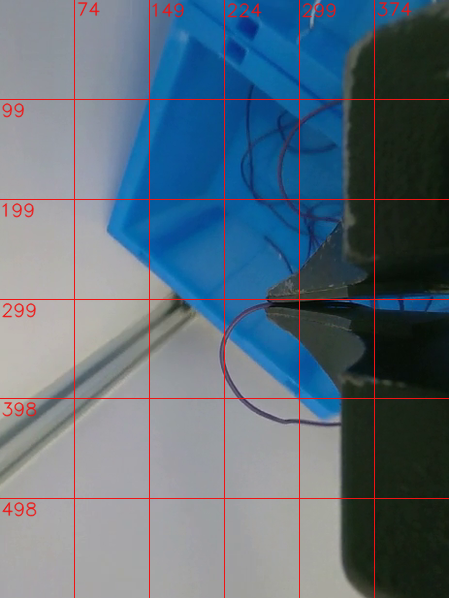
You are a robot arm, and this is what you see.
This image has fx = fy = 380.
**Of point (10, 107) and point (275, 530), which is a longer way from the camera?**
point (275, 530)

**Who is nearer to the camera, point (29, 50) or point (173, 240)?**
point (29, 50)

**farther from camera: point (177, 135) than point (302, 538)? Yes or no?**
no

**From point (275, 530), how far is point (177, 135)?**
317 millimetres

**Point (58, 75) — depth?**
191 millimetres

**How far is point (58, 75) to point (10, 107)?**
31 millimetres

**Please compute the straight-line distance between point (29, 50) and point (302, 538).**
379 millimetres

